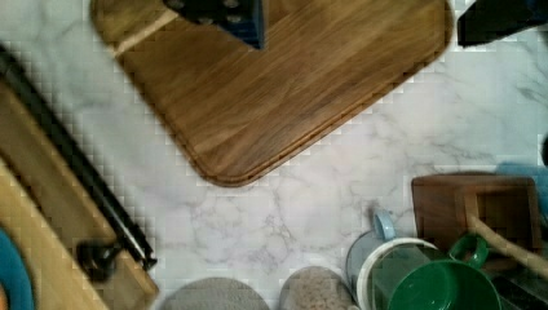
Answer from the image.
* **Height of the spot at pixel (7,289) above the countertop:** 140 millimeters
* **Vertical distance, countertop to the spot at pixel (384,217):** 60 millimeters
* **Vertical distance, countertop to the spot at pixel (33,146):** 57 millimeters
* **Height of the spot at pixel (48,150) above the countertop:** 42 millimeters
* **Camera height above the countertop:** 514 millimeters
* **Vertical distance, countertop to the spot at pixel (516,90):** 0 millimeters
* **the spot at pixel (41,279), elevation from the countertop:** 130 millimeters
